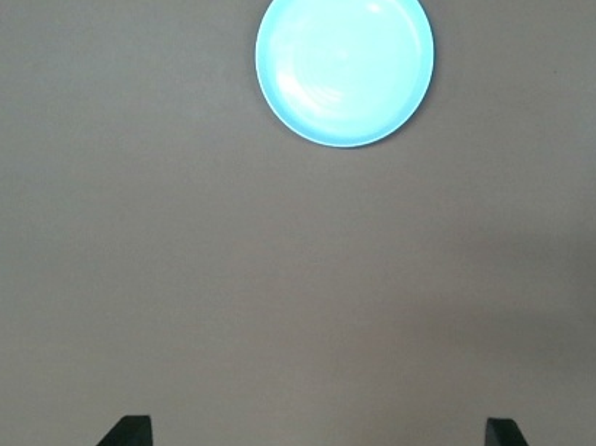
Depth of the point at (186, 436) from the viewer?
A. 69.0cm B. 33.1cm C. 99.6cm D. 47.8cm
A.
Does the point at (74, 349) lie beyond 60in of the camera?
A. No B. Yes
A.
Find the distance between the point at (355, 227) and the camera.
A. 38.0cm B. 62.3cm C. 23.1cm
B.
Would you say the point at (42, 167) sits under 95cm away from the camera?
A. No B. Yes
B.
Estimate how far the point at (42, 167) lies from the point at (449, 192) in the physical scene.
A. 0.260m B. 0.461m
B.
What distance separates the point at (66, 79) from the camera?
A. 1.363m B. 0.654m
B.
